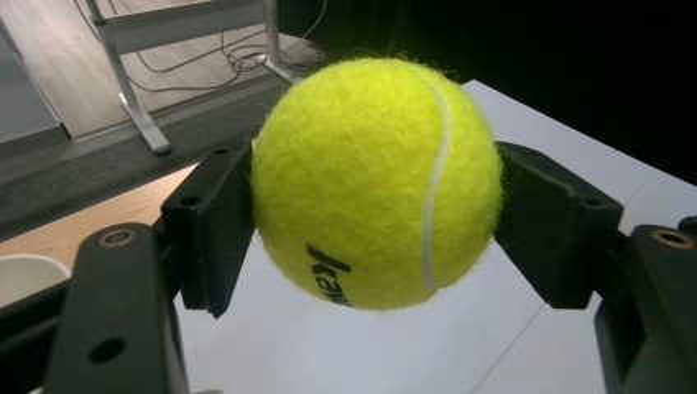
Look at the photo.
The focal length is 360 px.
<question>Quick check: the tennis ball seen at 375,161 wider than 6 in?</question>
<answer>no</answer>
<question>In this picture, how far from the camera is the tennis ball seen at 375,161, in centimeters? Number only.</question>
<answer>7.9</answer>
